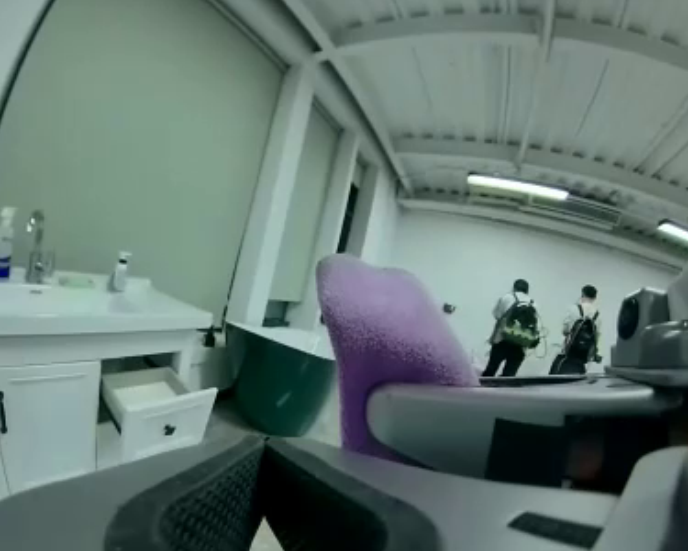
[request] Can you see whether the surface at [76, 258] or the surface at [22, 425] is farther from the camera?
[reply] The surface at [76, 258]
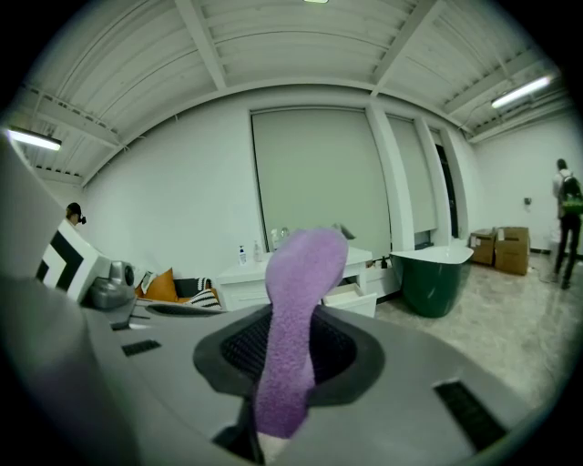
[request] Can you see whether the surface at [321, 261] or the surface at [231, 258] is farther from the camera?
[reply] The surface at [231, 258]
